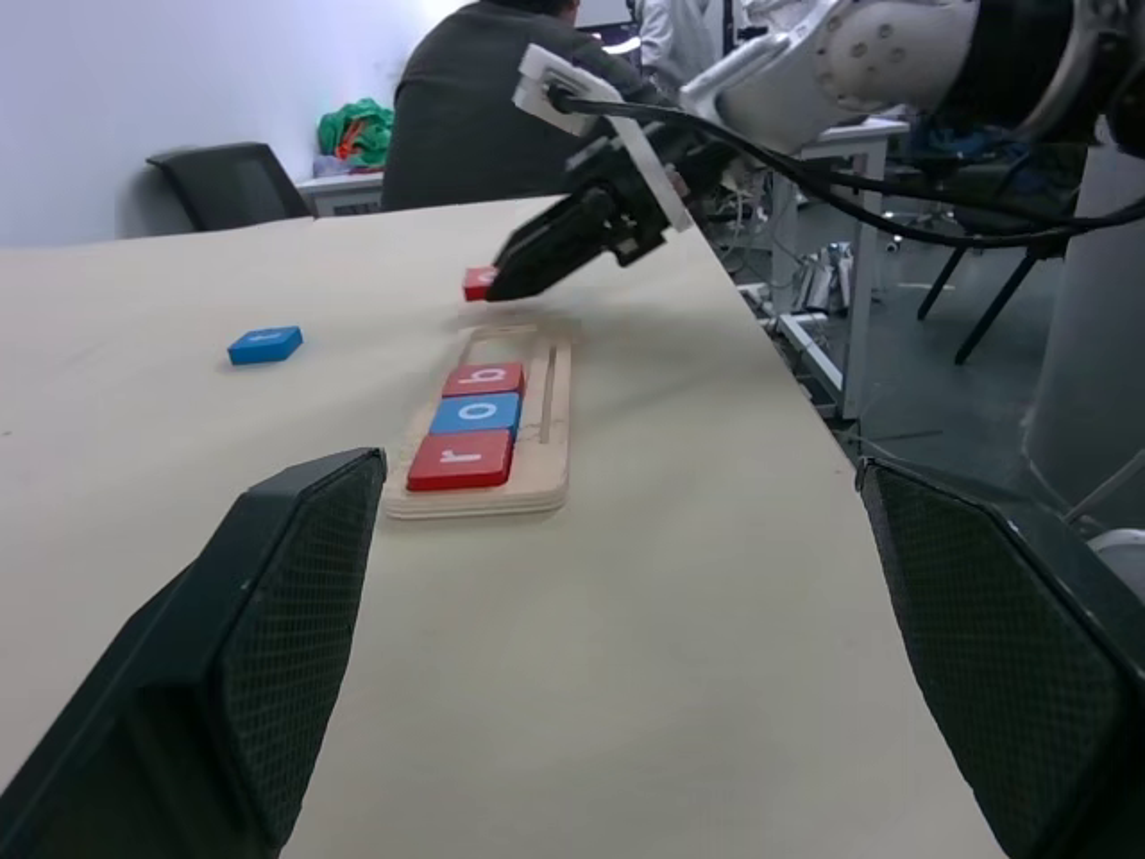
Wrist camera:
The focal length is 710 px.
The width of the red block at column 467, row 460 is 3.4 cm.
